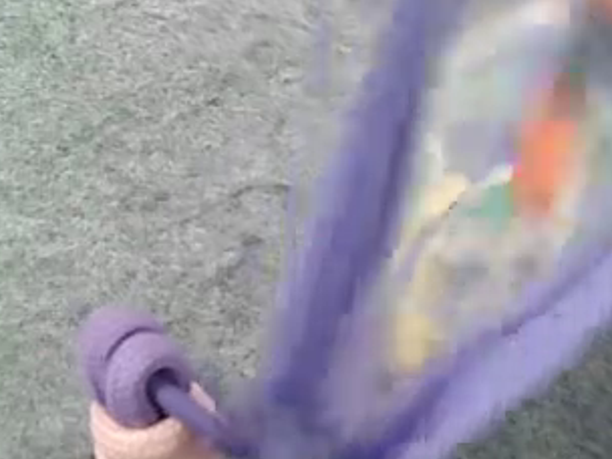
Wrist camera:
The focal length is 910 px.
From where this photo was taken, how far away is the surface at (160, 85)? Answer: approx. 37.1 cm
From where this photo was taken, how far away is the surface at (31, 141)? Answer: approx. 35.2 cm
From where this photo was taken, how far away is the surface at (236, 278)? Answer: approx. 30.5 cm
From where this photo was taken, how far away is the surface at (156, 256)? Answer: approx. 31.2 cm
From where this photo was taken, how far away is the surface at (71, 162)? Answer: approx. 34.4 cm
